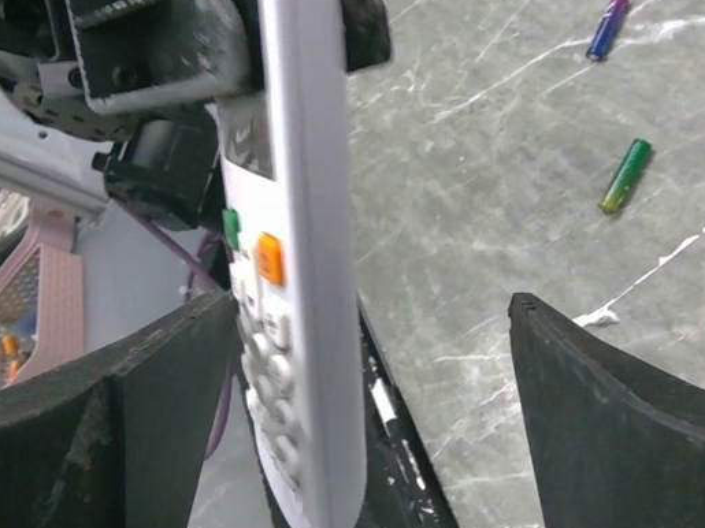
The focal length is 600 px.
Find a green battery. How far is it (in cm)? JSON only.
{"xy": [631, 168], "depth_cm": 32.2}
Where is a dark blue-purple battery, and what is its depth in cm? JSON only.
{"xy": [619, 4], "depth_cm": 36.7}
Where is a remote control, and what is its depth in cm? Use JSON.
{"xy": [279, 125], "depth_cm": 10.9}
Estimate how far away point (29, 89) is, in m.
0.29
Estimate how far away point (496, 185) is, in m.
0.39
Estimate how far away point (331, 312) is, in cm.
12.1
